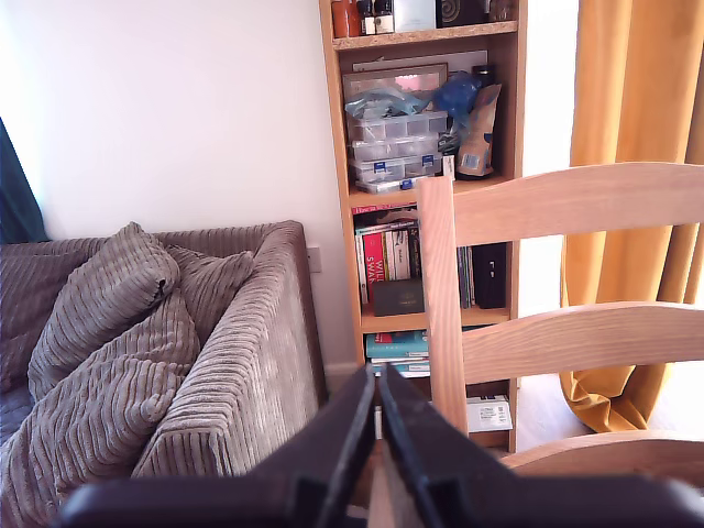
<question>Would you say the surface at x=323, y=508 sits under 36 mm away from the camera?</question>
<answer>No</answer>
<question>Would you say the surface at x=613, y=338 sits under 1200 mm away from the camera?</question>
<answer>Yes</answer>
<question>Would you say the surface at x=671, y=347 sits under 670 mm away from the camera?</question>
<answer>Yes</answer>
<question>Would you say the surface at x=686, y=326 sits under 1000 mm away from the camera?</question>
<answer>Yes</answer>
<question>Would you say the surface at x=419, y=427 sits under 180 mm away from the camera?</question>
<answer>Yes</answer>
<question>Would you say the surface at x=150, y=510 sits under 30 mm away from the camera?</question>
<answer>No</answer>
